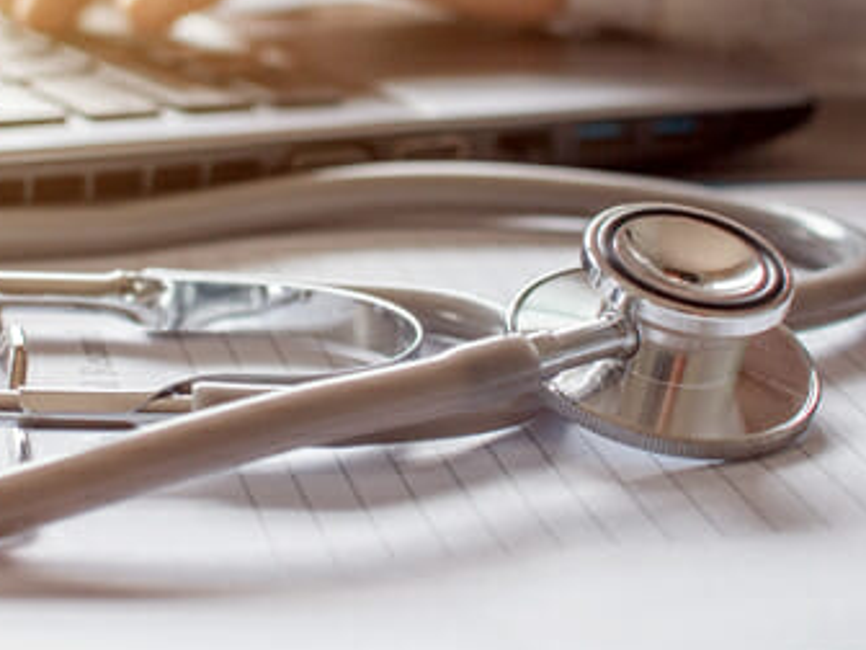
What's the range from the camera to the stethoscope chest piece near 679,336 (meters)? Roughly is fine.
0.49
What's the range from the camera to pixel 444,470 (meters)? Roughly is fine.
0.49
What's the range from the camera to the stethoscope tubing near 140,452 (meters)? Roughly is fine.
0.45
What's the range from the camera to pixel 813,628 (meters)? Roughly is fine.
0.44
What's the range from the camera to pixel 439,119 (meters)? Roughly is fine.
0.64
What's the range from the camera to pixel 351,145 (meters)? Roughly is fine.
0.62
